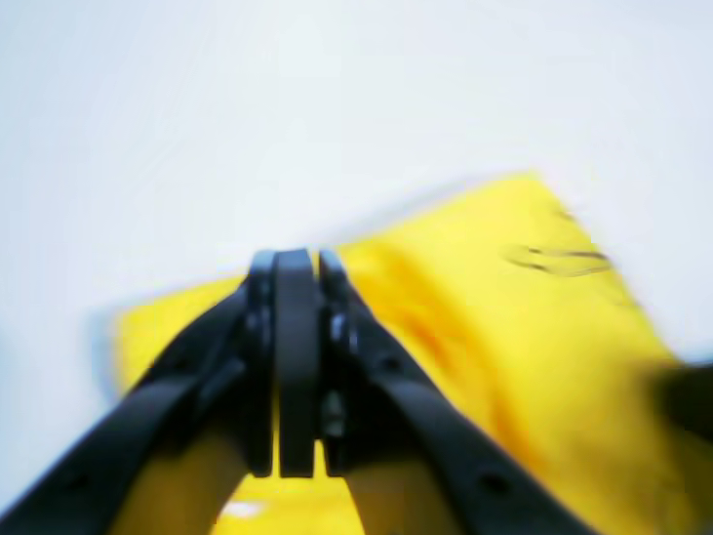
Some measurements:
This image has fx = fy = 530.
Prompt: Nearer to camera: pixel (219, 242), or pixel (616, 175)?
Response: pixel (219, 242)

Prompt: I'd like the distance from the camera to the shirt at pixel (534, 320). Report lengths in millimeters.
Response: 257

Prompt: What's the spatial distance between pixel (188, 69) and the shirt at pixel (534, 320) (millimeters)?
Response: 210

